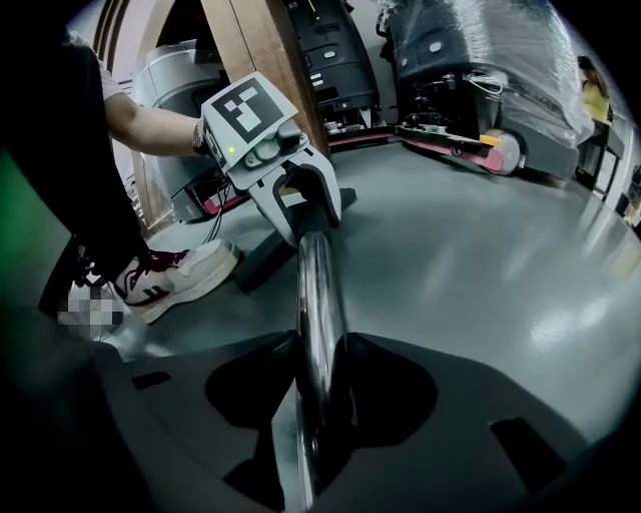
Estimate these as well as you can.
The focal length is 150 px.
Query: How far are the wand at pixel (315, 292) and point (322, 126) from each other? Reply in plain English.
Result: The distance is about 473 millimeters.
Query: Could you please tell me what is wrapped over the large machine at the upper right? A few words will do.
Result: Clear plastic wrap
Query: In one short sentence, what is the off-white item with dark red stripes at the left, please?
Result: It is a sneaker on a person's foot.
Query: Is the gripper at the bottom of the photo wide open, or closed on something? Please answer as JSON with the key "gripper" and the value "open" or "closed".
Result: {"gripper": "closed"}
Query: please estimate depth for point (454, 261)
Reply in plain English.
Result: That's 150 millimeters.
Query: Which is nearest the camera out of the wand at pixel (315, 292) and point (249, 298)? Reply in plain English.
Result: the wand at pixel (315, 292)
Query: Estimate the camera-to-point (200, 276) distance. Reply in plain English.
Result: The depth is 198 millimeters.
